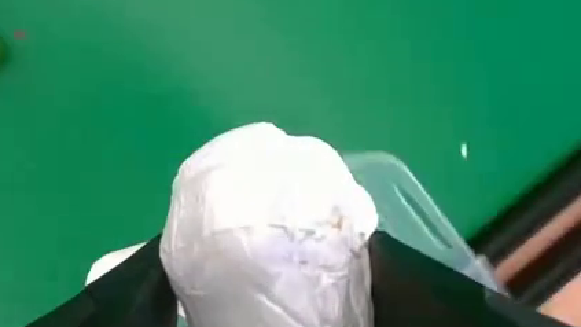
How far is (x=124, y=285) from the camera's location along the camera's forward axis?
7.4 cm

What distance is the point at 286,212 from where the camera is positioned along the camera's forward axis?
0.09 meters

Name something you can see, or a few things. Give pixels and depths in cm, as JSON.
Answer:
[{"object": "garlic bulb", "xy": [271, 246], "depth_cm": 8.7}]

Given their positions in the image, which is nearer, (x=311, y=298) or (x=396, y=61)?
(x=311, y=298)

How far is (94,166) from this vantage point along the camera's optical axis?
27.1 cm

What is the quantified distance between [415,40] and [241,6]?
120 millimetres

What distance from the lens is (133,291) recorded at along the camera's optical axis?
0.234ft

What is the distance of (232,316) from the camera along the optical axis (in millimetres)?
90

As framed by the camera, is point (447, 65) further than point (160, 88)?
Yes

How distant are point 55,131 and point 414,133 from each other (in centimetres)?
24.0

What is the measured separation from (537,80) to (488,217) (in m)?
0.10

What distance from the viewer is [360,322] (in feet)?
0.31

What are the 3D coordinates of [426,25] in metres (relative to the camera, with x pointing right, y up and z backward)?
(0.089, 0.092, -0.315)

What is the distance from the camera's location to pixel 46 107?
25.8cm

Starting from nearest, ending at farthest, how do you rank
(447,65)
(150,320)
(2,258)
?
(150,320), (2,258), (447,65)

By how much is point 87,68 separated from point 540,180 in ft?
1.10

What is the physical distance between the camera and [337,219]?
0.09 metres

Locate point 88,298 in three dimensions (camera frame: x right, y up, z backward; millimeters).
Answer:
(-33, -22, -69)
